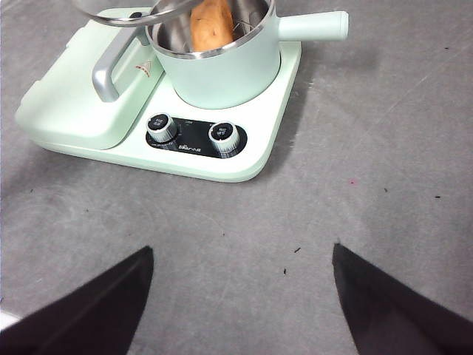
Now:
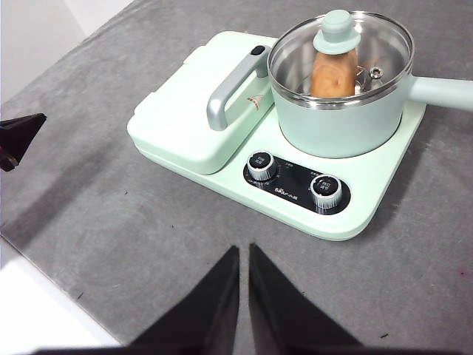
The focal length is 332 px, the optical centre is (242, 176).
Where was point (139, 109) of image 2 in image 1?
[25, 100]
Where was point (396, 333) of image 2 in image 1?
[306, 245]
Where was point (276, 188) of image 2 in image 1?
[180, 146]
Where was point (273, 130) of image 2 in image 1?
[167, 93]
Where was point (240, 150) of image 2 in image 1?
[140, 118]
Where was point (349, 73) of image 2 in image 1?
[224, 22]
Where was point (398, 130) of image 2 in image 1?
[279, 72]
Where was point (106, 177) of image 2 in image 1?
[7, 179]
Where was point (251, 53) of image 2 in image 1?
[129, 21]
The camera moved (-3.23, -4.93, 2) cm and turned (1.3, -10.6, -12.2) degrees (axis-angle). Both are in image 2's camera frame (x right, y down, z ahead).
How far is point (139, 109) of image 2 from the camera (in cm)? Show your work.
Match in image 1: (25, 100)
Lens distortion: small
Without the rotation = (25, 100) rotated by (-1.3, 10.6, 12.2) degrees = (122, 80)
Parallax in y = 80 − 109 = -29 px
Pixels from centre = 80 − 176 = -96 px
Depth = (focal length × move down − pixels from centre × move ahead) / parallax = (332 × (-4.93) − (-96) × 2) / (-29) = (-1636.76 − (-192)) / (-29) = -1444.76 / (-29) = 49.8 cm
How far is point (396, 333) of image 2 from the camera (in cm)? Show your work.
Match in image 1: (306, 245)
Lens distortion: small
Without the rotation = (306, 245) rotated by (-1.3, 10.6, 12.2) degrees = (355, 276)
Parallax in y = 276 − 333 = -57 px
Pixels from centre = 276 − 176 = 100 px
Depth = (focal length × move down − pixels from centre × move ahead) / parallax = (332 × (-4.93) − 100 × 2) / (-57) = (-1636.76 − 200) / (-57) = -1836.76 / (-57) = 32.2 cm
